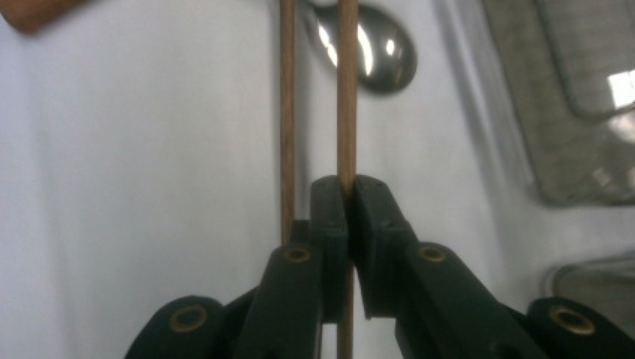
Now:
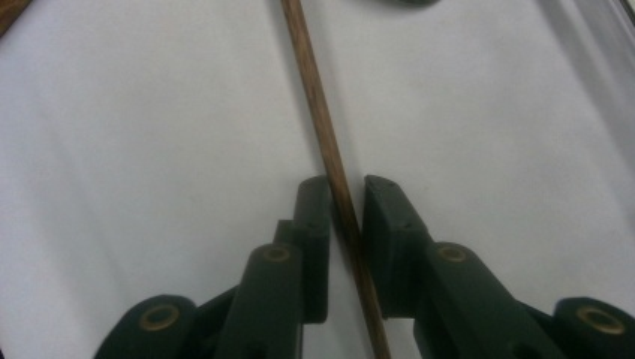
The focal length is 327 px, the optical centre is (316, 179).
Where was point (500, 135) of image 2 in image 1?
[417, 206]
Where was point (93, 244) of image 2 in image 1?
[68, 213]
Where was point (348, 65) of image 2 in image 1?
[314, 123]
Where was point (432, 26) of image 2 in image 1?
[385, 111]
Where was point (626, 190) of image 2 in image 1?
[498, 271]
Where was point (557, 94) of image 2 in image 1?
[465, 186]
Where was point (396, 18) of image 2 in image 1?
[360, 98]
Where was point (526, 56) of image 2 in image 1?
[449, 151]
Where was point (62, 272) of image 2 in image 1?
[33, 230]
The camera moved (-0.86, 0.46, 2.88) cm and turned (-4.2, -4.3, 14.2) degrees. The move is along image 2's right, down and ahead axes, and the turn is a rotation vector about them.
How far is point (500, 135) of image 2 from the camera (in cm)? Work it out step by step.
In image 1: (417, 206)
Lens distortion: small
Corrected for the turn = (417, 206) rotated by (4.2, 4.3, -14.2) degrees = (445, 153)
Disparity in x = 445 - 500 = -55 px
Pixels from centre = 445 - 316 = 129 px
Depth = (focal length * move right - pixels from centre * move ahead) / disparity = (327 * (-0.86) - 129 * 2.88) / (-55) = (-281.22 - 371.52) / (-55) = -652.74 / (-55) = 11.9 cm
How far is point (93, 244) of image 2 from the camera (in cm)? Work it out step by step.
In image 1: (68, 213)
Lens distortion: small
Corrected for the turn = (68, 213) rotated by (4.2, 4.3, -14.2) degrees = (119, 241)
Disparity in x = 119 - 93 = 26 px
Pixels from centre = 119 - 316 = -197 px
Depth = (focal length * move right - pixels from centre * move ahead) / disparity = (327 * (-0.86) - (-197) * 2.88) / 26 = (-281.22 - (-567.36)) / 26 = 286.14 / 26 = 11.0 cm
